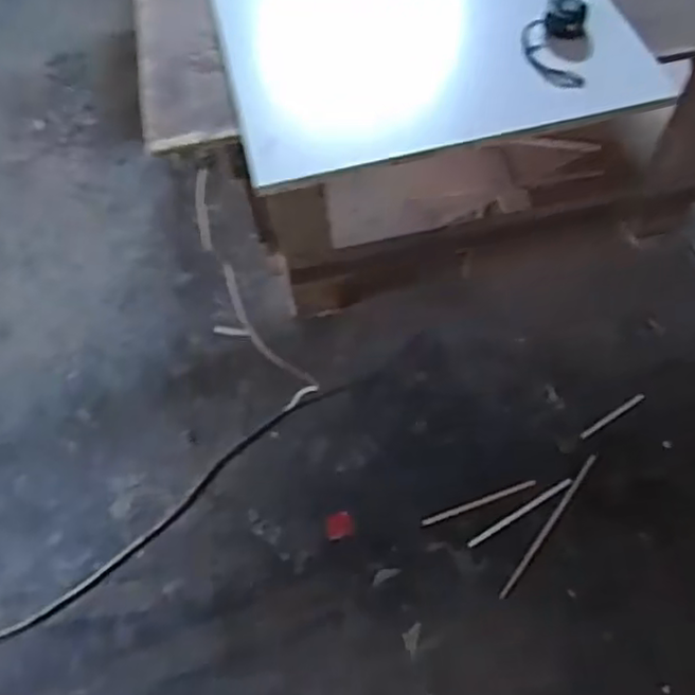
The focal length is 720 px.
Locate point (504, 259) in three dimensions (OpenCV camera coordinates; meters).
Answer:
(0.374, -0.210, 1.704)

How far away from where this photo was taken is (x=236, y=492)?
1492 millimetres

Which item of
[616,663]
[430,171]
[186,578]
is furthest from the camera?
[430,171]

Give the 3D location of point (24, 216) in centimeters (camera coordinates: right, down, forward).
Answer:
(-89.1, -36.2, 198.1)

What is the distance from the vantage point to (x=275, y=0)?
1.079m

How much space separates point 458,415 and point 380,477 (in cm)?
29.4

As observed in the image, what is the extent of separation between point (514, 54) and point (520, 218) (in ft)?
2.499

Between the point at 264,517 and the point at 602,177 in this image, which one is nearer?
the point at 264,517

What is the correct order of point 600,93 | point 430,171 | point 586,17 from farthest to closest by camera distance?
point 430,171
point 586,17
point 600,93

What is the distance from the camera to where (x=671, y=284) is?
5.295 feet

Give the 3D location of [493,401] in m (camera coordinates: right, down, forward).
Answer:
(0.337, 0.124, 1.659)

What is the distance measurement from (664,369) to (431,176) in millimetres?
787

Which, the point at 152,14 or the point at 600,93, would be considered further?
the point at 152,14

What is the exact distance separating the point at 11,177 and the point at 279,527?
1.300 metres

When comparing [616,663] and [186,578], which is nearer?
[186,578]

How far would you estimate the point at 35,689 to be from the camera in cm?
133.2

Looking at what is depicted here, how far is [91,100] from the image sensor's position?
203.0cm

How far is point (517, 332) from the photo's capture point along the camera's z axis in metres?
1.669

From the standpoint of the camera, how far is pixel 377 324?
5.715 ft

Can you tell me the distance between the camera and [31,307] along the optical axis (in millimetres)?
1815

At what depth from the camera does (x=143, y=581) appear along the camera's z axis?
144.8cm

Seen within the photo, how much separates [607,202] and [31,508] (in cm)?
145.0

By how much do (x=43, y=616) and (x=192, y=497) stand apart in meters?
0.354
